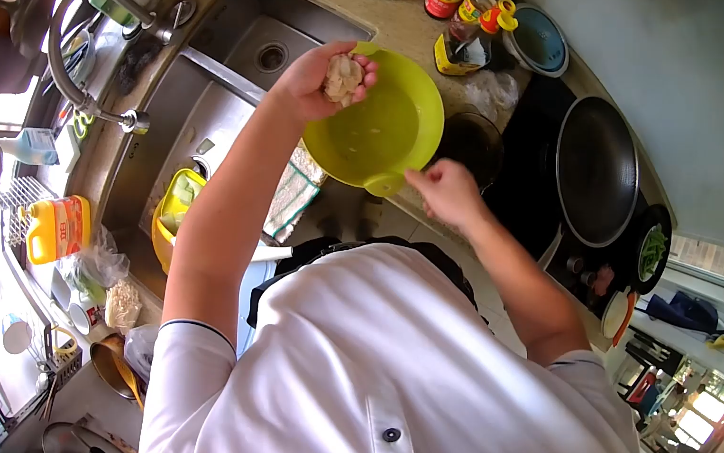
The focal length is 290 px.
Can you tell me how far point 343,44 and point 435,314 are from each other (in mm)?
334

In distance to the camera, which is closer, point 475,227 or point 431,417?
point 431,417

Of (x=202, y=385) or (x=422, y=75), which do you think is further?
(x=422, y=75)

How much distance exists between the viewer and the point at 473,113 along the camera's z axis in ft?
1.608

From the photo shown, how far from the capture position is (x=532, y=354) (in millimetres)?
340

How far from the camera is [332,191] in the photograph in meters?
1.355

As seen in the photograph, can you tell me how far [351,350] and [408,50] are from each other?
557 mm

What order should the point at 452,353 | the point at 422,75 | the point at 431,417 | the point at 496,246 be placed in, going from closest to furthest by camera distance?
the point at 431,417 → the point at 452,353 → the point at 496,246 → the point at 422,75

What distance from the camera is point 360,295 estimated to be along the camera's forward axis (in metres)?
0.306

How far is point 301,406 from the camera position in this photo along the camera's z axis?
18.3 centimetres

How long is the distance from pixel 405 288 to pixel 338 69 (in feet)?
0.882

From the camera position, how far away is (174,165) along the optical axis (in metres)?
0.724

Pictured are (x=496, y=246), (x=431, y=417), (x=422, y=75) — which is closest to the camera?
(x=431, y=417)

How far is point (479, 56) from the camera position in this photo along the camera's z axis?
48.3 centimetres

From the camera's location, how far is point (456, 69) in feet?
1.576

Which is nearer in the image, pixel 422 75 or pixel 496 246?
pixel 496 246

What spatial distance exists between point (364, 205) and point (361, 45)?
0.948 metres

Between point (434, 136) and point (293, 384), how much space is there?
426mm

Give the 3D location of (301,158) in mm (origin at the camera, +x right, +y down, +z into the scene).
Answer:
(-117, -128, 540)

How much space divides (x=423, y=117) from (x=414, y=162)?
9.7 cm

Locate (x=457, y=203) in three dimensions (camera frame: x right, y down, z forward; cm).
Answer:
(12.2, -2.8, 35.7)

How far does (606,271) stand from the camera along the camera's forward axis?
25.19 inches

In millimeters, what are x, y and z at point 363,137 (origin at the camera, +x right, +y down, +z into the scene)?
(2, -163, 516)
